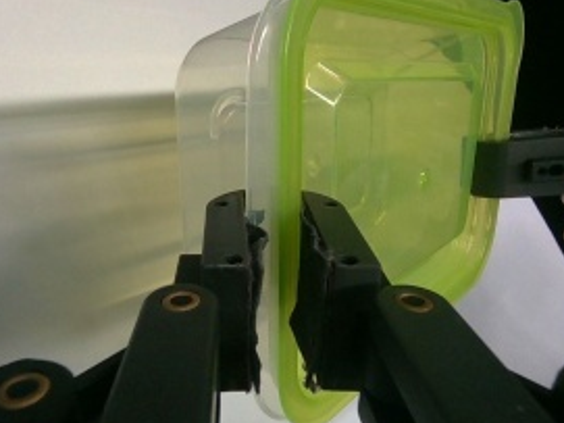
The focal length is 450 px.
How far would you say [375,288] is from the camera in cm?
7.9

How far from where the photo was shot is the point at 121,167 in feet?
0.620

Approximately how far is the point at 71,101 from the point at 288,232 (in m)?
0.134

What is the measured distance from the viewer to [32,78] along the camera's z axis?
164 mm

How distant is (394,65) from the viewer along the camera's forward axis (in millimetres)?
183

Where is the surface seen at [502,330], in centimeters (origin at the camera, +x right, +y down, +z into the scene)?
(15.5, 8.4, 33.8)

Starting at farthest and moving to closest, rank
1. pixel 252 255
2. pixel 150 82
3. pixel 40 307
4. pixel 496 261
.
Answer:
pixel 496 261 > pixel 150 82 > pixel 40 307 > pixel 252 255

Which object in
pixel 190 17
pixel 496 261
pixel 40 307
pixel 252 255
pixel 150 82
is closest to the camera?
pixel 252 255

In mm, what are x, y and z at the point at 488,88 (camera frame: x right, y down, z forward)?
(88, -53, 207)

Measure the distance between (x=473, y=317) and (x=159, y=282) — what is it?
9.09 inches

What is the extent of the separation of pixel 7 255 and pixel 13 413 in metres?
0.114

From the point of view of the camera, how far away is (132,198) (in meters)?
0.186

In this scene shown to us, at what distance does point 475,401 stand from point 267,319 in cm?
4.9

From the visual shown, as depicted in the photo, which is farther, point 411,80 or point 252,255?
point 411,80

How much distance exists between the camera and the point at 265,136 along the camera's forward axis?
0.094 metres

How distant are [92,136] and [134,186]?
1.08 inches

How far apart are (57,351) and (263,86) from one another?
4.52 inches

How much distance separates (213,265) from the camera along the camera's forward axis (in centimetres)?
7.6

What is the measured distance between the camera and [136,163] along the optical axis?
0.637ft

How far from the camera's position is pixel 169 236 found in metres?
0.191

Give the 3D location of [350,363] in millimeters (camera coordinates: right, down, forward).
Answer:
(12, 27, 83)

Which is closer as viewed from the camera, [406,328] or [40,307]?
[406,328]
